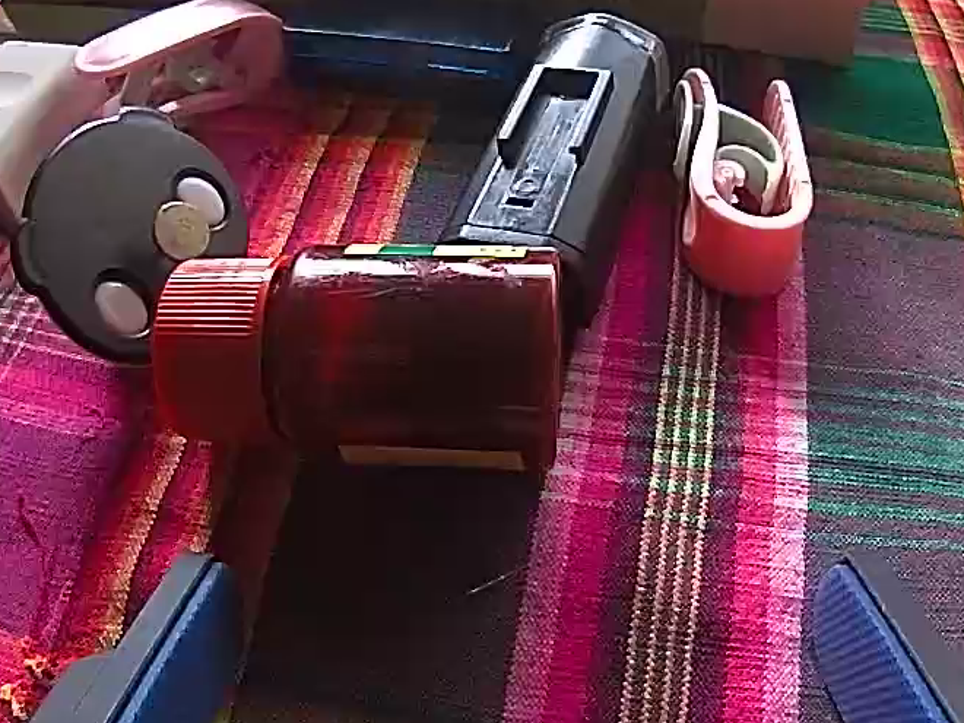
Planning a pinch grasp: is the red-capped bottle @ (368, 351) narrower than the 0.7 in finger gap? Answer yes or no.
no
